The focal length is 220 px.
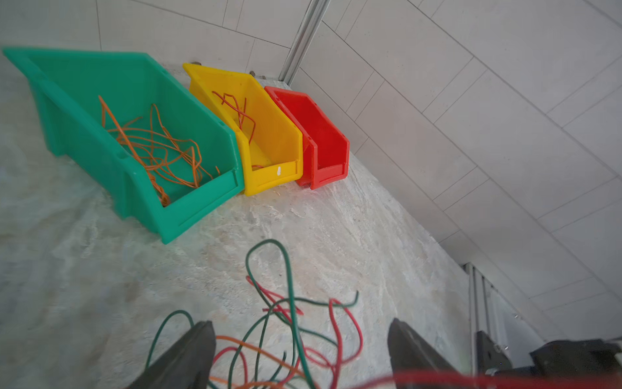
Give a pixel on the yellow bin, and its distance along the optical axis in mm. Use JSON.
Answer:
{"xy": [272, 179], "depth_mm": 311}

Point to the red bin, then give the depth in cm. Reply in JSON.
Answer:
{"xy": [323, 175], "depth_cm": 38.1}

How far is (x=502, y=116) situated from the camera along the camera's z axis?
479mm

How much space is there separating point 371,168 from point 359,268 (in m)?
0.366

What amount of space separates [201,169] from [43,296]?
0.175 m

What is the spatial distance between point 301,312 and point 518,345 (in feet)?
1.697

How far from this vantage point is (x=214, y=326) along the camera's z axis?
7.70 inches

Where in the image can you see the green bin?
(82, 55)

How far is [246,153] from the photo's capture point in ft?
0.858

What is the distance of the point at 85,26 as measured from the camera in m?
0.314

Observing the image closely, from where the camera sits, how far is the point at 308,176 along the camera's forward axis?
0.368m

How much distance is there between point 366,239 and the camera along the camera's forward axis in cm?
40.3

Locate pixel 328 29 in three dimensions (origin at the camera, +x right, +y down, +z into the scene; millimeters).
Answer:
(45, -408, 604)

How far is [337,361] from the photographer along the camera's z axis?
239mm

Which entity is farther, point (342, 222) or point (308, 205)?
point (342, 222)

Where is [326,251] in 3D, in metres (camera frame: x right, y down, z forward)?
(0.022, 0.081, 0.330)

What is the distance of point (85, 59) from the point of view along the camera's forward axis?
0.207 m

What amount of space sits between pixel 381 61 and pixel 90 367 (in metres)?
0.676

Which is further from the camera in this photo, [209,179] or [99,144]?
[209,179]
